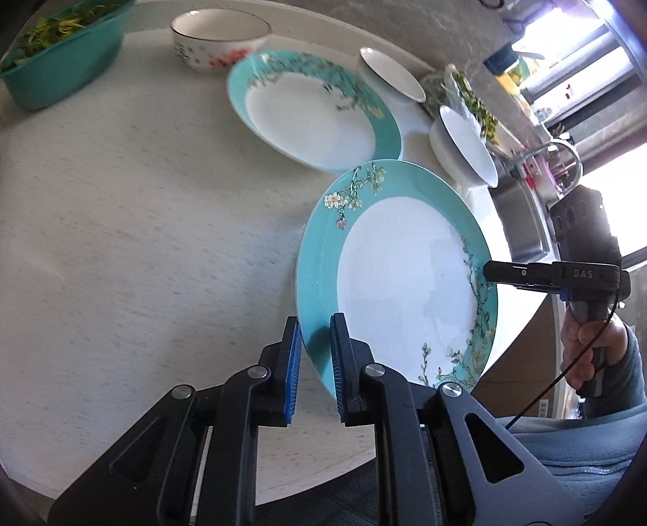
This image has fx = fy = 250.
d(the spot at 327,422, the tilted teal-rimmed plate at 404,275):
145 millimetres
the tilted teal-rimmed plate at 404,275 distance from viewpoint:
157 millimetres
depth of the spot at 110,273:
145 millimetres
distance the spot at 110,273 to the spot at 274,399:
173 millimetres
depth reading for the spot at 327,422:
190 millimetres
